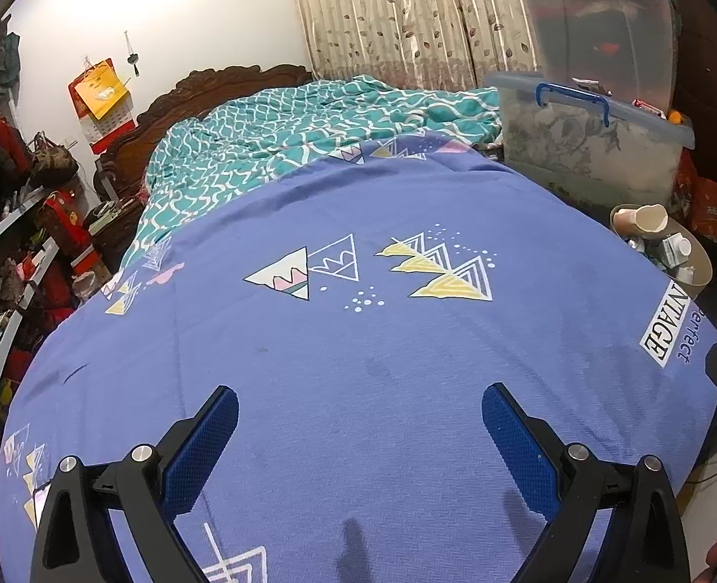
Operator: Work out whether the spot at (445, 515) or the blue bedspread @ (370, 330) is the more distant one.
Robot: The blue bedspread @ (370, 330), I'd say.
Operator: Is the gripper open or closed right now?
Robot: It's open.
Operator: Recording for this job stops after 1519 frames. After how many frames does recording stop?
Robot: 1519 frames
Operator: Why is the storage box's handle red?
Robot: It isn't red; the handle is blue.
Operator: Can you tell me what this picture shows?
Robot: A gripper's two fingers reach over a bed covered with a blue-purple patterned sheet, with a rumpled teal and white cloth, a carved wooden headboard, curtains and a clear storage box behind.
